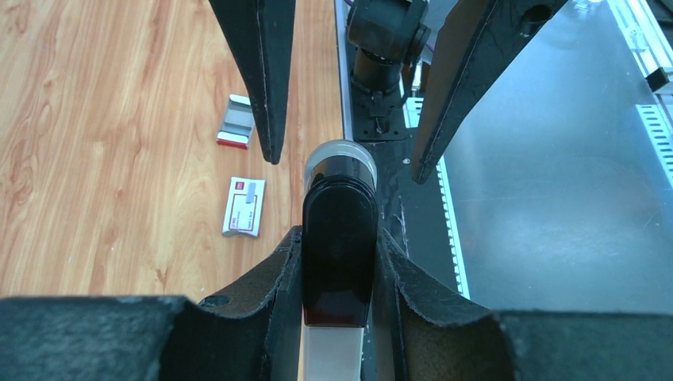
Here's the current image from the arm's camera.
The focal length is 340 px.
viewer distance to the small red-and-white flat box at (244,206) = 15.2 inches
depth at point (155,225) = 14.8 inches
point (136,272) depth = 14.0 inches
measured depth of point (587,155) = 19.1 inches
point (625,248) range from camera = 17.2 inches
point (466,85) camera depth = 4.5 inches
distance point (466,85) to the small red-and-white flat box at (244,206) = 12.4 inches
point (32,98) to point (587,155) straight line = 29.0 inches
